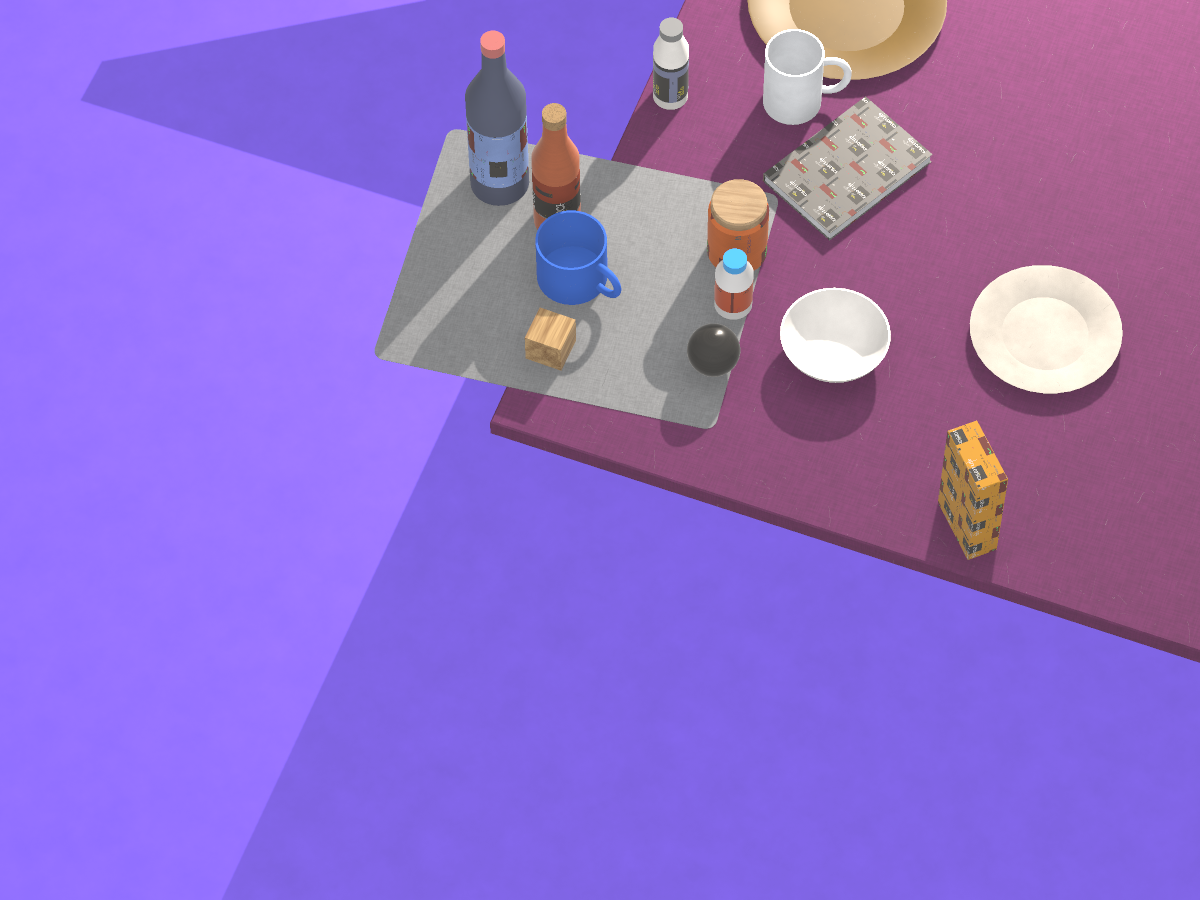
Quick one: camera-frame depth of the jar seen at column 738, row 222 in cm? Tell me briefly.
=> 485 cm.
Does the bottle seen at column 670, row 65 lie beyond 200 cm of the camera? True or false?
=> True.
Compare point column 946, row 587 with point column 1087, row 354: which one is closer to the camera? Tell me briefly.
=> Point column 1087, row 354 is the nearer one.
